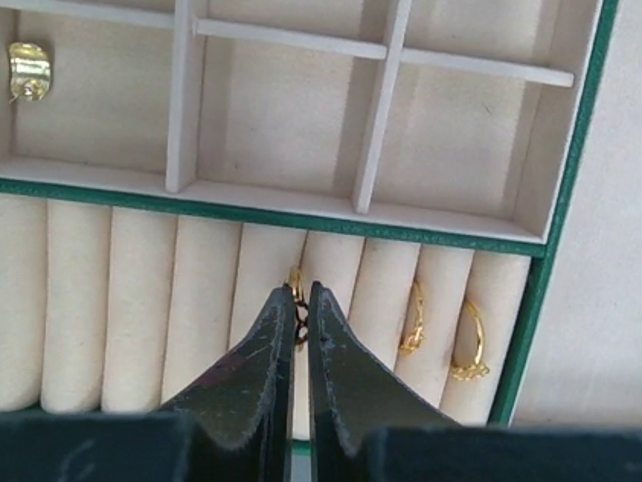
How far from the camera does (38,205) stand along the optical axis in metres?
0.149

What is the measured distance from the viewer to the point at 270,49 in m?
0.155

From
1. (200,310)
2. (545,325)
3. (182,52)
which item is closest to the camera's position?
(182,52)

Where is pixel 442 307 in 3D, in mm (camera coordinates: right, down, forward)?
(33, 18, 163)

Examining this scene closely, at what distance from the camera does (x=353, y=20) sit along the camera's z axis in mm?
155

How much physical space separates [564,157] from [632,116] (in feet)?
0.116

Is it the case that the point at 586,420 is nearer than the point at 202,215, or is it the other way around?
the point at 202,215

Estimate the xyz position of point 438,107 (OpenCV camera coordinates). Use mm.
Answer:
(32, -37, 163)

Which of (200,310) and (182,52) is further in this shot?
(200,310)

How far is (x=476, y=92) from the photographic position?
0.532 ft

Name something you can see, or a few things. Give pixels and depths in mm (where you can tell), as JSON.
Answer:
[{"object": "small green tray", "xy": [568, 176], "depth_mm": 151}, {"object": "small gold ring", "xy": [295, 282]}]

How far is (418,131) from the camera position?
16.4 centimetres

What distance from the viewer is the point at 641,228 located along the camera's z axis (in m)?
0.178

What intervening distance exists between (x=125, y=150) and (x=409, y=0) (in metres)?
0.083

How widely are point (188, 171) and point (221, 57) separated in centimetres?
3.1

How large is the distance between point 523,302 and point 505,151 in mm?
42

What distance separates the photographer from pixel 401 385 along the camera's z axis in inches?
3.51

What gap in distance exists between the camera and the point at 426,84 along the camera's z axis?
0.161 meters
